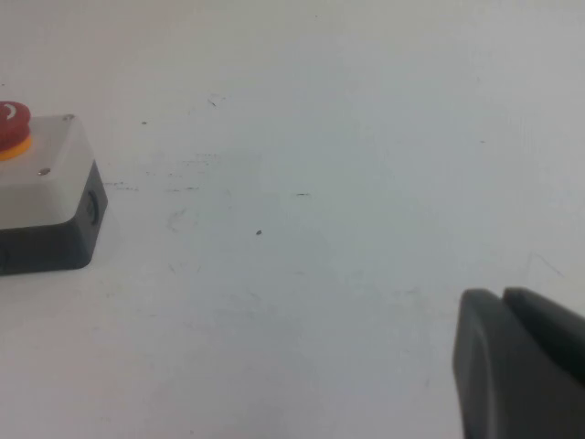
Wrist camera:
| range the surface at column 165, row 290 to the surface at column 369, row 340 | 4.6 inches |
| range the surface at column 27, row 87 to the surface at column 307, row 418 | 17.4 inches |
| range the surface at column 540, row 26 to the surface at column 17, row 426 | 22.4 inches |
